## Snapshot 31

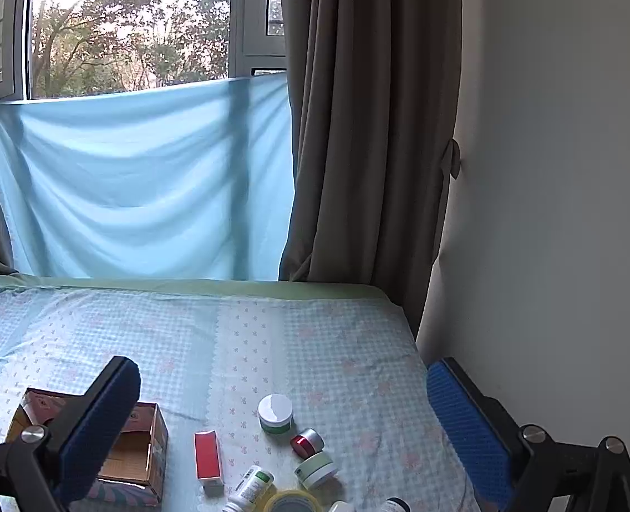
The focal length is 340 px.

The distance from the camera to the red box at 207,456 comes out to 50.3 cm.
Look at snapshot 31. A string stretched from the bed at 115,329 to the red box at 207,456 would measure 48.3 cm.
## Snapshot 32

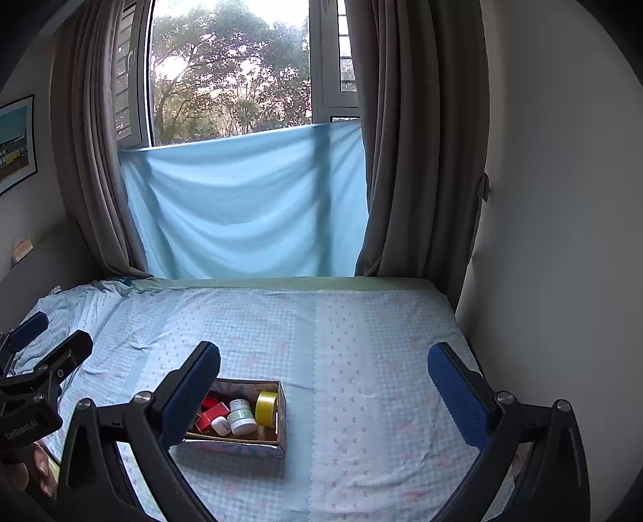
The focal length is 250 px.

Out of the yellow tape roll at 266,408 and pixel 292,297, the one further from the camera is pixel 292,297.
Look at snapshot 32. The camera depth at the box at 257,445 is 41.4 cm.
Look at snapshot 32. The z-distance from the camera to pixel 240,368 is 67.2 cm.
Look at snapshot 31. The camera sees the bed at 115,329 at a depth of 79.1 cm.
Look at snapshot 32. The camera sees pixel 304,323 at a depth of 82.4 cm.
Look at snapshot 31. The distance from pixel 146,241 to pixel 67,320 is 44.8 cm.
